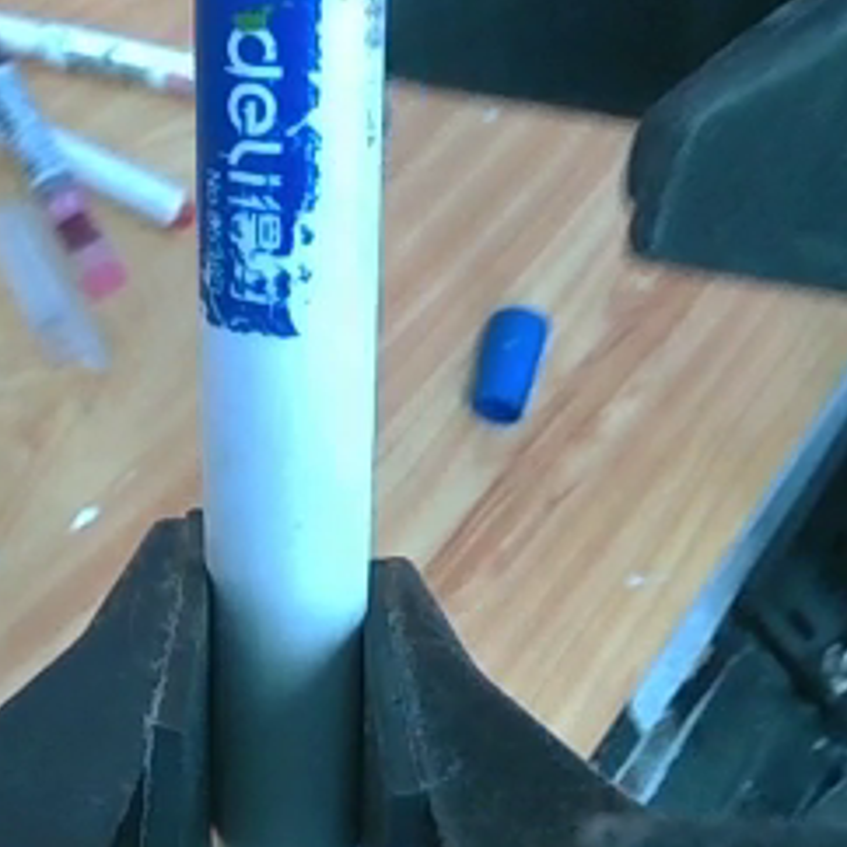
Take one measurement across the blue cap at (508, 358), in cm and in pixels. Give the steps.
Physical size ≈ 3.3 cm
Opposite edges: (493, 421), (521, 309)
Size in pixels = √((521 − 493)² + (421 − 309)²) = 115 px
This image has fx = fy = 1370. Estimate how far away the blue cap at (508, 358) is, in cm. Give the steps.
Distance = focal length × physical size / size in pixels = 1370 × 3.3 / 115 = 39.3 cm
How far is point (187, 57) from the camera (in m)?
0.361
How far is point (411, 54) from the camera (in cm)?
14.2
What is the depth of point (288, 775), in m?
0.123
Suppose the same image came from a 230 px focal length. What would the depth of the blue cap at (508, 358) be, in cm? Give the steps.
Distance = focal length × physical size / size in pixels = 230 × 3.3 / 115 = 6.6 cm
